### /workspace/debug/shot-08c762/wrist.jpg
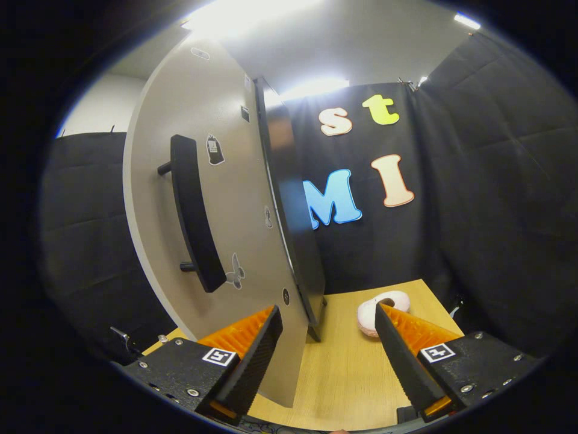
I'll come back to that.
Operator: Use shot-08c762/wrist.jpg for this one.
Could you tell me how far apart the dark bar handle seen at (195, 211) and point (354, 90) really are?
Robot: approx. 135.8 cm
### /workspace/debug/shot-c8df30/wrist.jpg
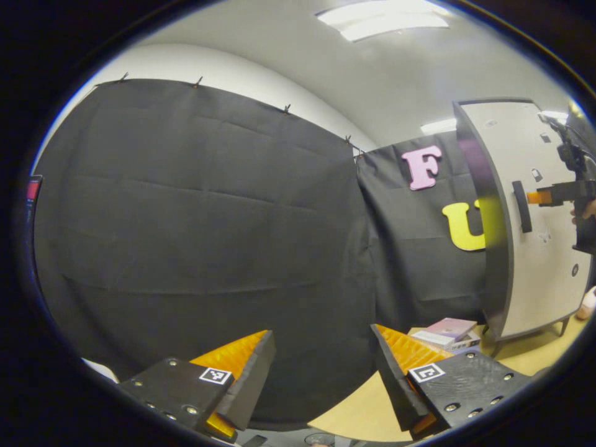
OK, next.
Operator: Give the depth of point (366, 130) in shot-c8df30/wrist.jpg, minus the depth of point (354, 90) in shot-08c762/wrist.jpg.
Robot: 168.6 cm
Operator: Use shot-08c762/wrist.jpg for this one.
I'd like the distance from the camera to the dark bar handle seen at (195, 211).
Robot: approx. 14.7 cm
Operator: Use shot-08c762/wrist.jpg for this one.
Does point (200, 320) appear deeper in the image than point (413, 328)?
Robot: yes
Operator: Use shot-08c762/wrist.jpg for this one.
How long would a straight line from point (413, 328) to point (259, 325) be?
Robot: approx. 10.2 cm
